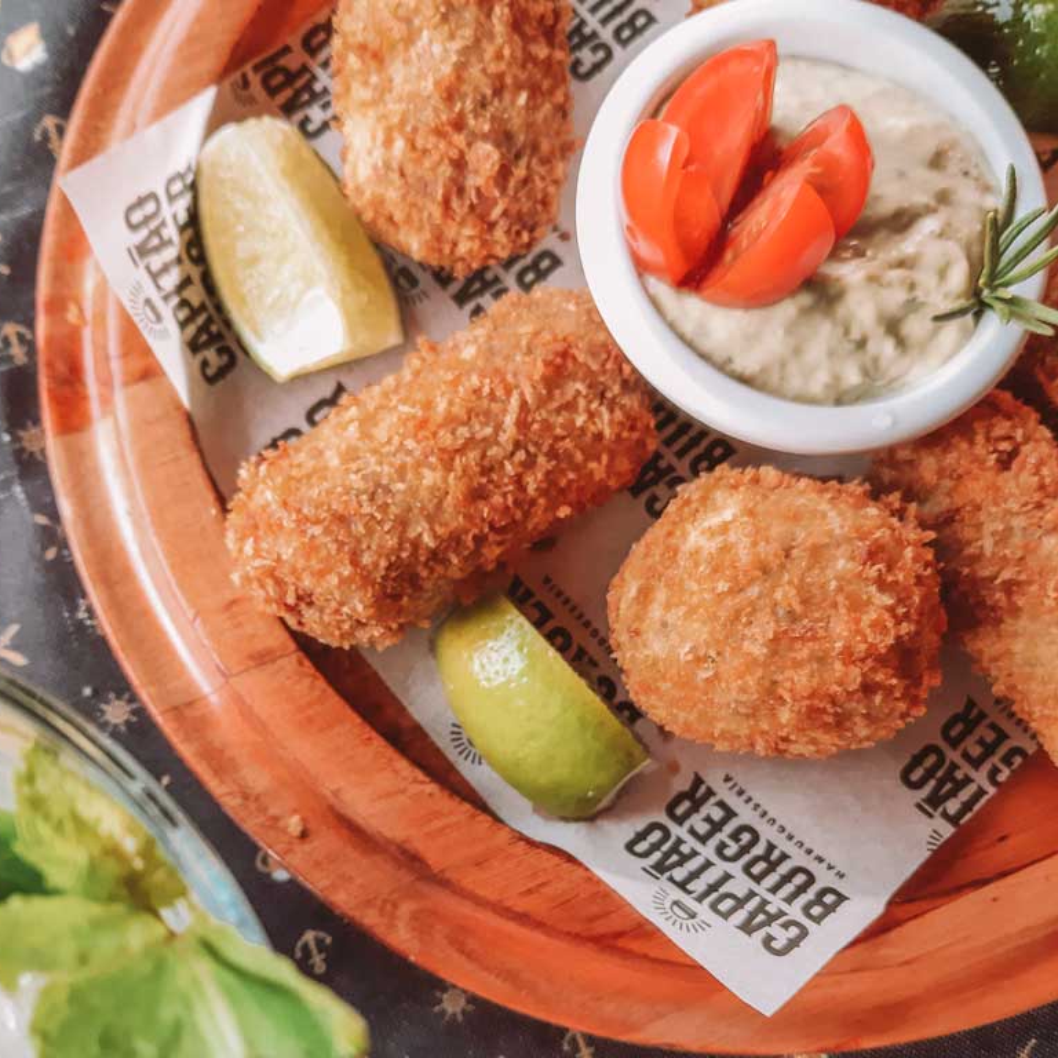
Please tell me the depth of the creamy white dip at x=868, y=265 as seen from the camera. Report lengths in centimetres.
Close to 26.8 cm.
Please tell me the depth of the red tomato slice at x=725, y=113 as seen from the camera. Report lengths in centimetres.
Close to 26.9 cm.
Please tell me the depth of the point at x=302, y=252 as seen from the camera. Report lengths in centimetres.
Close to 28.5 cm.
Please tell me the depth of the rosemary sprig at x=1017, y=265 as seen from the camera. Report lengths in centimetres.
Close to 26.8 cm.
Please tell me the depth of the point at x=1054, y=660 as seen from the camera. Report lengths in centimetres.
Close to 28.0 cm.
